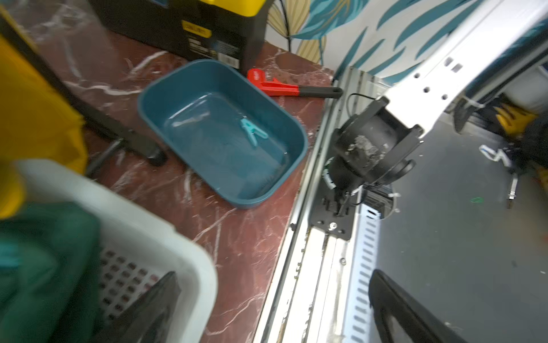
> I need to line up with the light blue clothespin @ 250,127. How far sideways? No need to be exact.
left 0.04 metres
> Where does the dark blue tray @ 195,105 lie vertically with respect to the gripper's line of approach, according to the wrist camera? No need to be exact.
up 0.03 metres
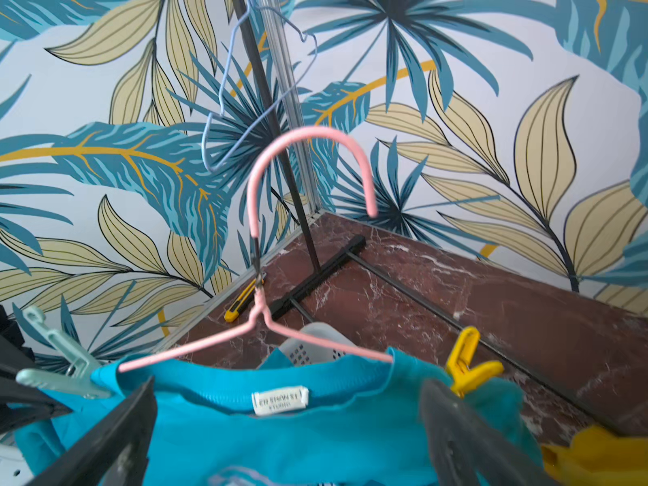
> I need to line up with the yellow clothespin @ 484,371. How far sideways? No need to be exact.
right 0.13 metres
